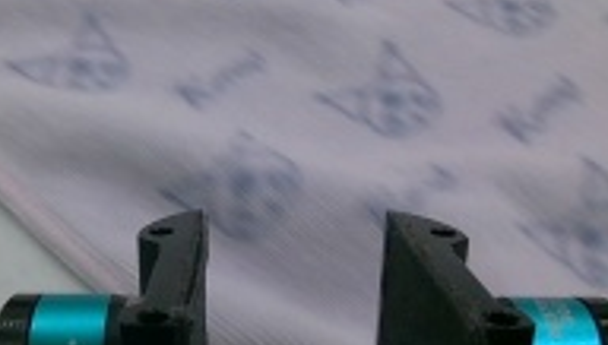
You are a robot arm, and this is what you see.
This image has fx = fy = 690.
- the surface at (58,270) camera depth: 146 mm
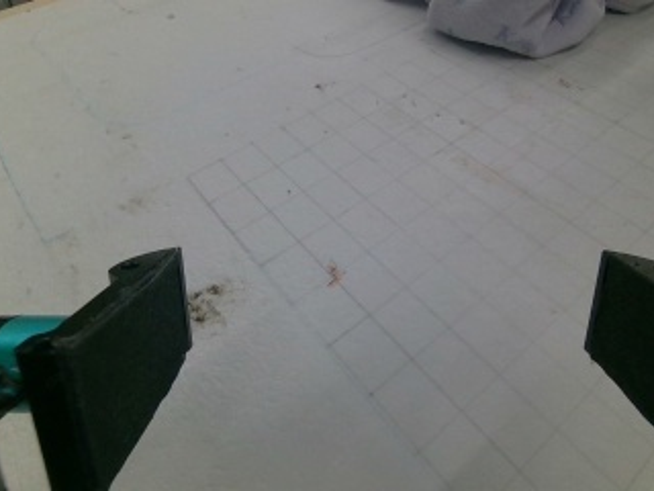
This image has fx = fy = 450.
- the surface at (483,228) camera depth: 194 mm
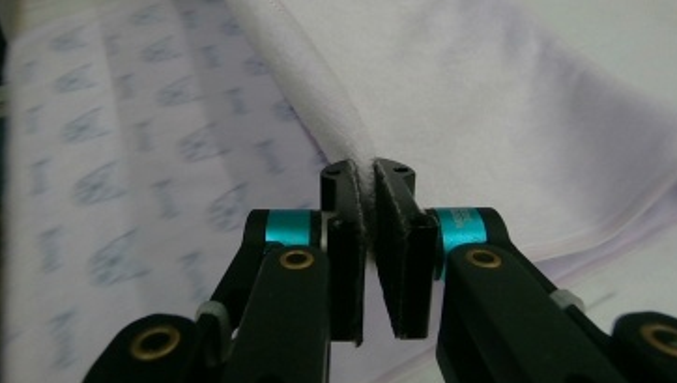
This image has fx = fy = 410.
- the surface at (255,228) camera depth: 85 mm
